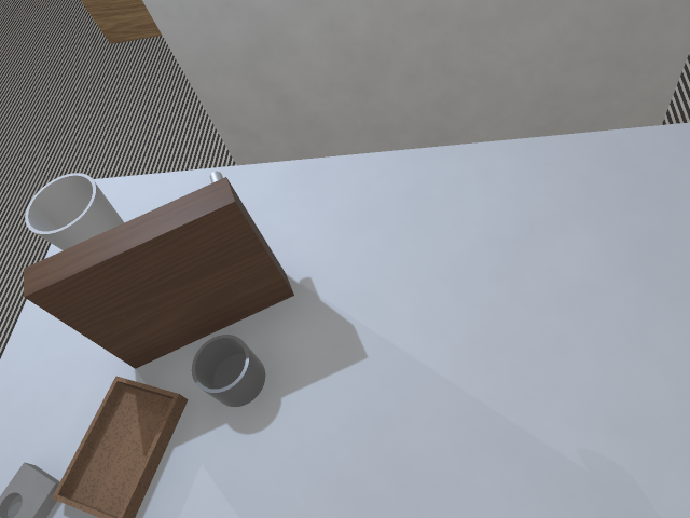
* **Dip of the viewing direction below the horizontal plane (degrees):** 56
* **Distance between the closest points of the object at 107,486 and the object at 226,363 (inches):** 0.9
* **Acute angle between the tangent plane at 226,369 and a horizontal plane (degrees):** 0
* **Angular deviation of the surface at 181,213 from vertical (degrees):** 90
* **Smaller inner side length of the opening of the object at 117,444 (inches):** 2.3
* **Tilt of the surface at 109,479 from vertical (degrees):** 90
